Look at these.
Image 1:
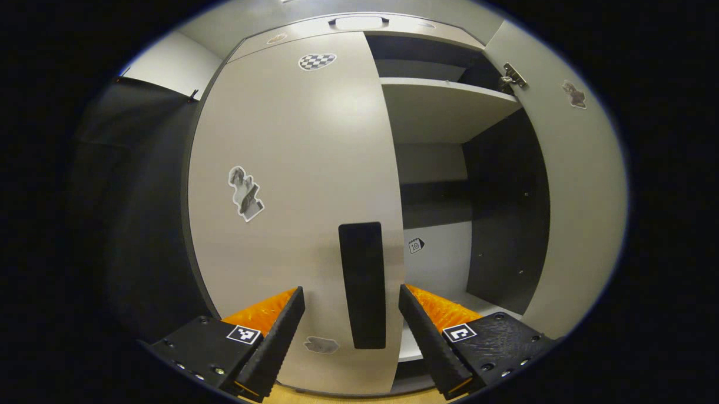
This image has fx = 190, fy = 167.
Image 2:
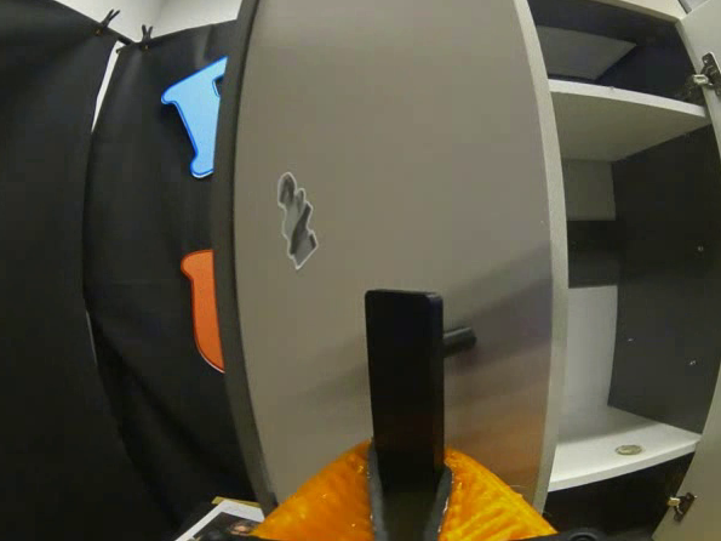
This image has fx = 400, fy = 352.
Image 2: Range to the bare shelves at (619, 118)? around 32.1 cm
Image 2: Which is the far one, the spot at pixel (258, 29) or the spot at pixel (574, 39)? the spot at pixel (574, 39)
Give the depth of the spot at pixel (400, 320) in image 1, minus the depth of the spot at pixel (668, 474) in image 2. -15.6 cm
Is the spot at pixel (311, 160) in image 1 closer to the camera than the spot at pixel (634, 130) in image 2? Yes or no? yes
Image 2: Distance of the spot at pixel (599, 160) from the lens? around 50.7 cm
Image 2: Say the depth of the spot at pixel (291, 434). around 29.3 cm
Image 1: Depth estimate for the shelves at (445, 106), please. around 24.1 cm
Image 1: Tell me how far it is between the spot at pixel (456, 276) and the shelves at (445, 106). around 47.5 cm
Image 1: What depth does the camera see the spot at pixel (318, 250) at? around 16.3 cm
